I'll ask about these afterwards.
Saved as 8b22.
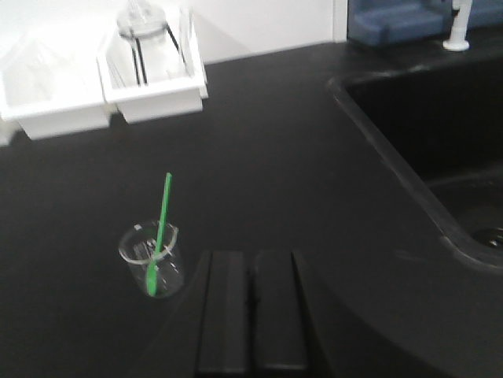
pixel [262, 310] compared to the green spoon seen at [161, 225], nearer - Pixel [262, 310]
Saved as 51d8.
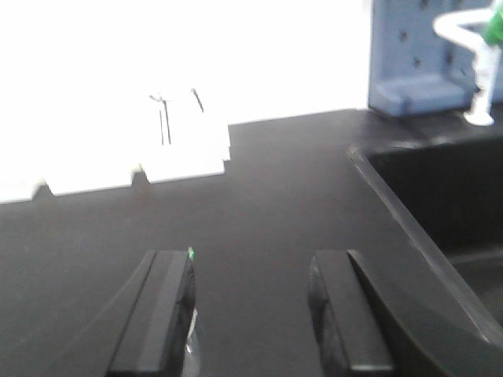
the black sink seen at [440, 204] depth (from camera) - 739 millimetres
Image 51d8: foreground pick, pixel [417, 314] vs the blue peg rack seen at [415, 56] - Pixel [417, 314]
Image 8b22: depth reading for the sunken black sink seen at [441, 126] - 756 millimetres
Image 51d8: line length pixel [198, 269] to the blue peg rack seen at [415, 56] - 587 millimetres
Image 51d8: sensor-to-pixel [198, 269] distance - 455 millimetres
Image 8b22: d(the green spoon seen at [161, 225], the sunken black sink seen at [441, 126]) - 621 millimetres
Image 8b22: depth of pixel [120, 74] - 640 millimetres
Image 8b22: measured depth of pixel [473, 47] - 718 millimetres
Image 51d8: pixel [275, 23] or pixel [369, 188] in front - Pixel [369, 188]
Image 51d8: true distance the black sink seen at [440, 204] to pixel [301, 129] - 298 millimetres
